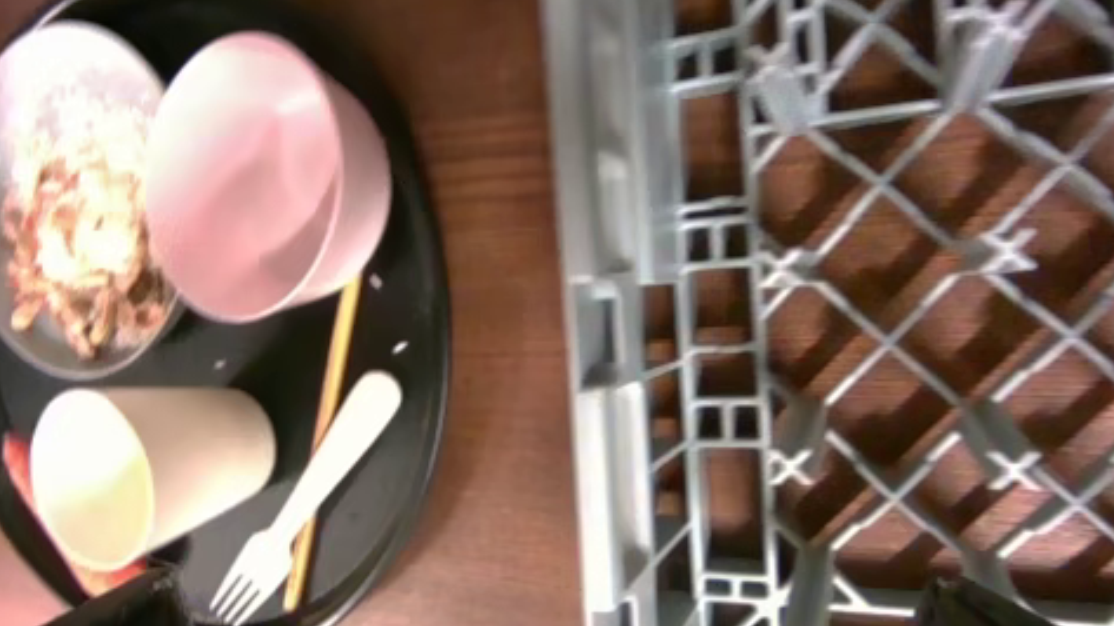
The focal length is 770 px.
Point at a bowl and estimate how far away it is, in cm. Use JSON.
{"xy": [269, 184], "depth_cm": 37.3}
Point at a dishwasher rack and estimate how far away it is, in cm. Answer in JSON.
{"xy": [886, 36], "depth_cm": 25.7}
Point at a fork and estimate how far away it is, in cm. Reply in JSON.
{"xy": [264, 561], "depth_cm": 38.7}
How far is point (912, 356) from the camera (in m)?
0.28
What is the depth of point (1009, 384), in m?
0.25
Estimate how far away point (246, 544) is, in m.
0.39
